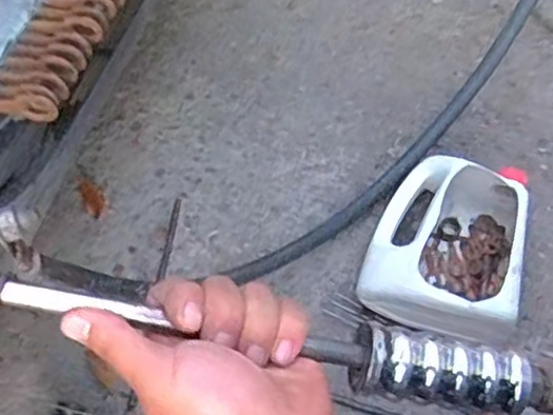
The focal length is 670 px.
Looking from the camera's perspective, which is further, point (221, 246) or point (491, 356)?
point (221, 246)

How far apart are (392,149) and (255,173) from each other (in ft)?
0.660

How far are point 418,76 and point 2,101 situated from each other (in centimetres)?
76.1

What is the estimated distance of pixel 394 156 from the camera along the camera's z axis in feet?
3.114

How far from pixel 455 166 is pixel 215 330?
54.7 centimetres

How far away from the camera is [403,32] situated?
3.636 ft

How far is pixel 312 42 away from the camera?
110.3 cm

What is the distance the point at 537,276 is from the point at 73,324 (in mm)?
642

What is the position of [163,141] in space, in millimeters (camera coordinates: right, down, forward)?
(-167, -98, 998)

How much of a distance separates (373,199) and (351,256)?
0.082m

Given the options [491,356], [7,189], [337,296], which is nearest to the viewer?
[491,356]

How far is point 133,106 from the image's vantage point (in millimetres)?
1045

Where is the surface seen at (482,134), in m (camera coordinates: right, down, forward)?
(0.299, -0.106, 0.953)

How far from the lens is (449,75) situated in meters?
1.046

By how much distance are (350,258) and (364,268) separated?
86 mm

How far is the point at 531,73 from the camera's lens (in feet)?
3.360

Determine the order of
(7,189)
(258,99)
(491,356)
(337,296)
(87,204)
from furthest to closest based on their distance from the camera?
(258,99)
(87,204)
(337,296)
(7,189)
(491,356)

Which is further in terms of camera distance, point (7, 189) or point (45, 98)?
point (7, 189)

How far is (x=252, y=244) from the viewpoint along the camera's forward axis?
0.875 metres

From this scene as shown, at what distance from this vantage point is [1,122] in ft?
1.476

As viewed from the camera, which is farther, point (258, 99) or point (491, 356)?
point (258, 99)

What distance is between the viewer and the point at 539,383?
394mm

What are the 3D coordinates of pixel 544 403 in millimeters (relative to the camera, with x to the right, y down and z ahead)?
(162, 119, 397)
